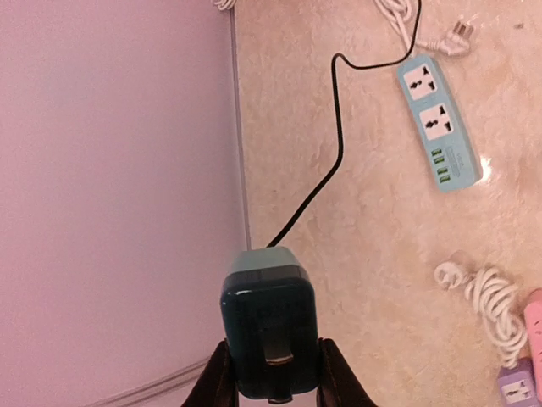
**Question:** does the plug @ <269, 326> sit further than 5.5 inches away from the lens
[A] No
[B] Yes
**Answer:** A

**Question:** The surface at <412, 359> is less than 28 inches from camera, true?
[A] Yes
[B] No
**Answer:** A

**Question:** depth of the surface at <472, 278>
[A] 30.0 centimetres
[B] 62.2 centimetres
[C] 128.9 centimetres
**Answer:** A

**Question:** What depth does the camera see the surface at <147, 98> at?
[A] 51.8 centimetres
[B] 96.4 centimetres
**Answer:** A

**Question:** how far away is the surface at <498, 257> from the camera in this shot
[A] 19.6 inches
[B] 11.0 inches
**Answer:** B

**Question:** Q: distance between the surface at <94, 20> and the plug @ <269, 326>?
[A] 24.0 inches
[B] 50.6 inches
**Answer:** A

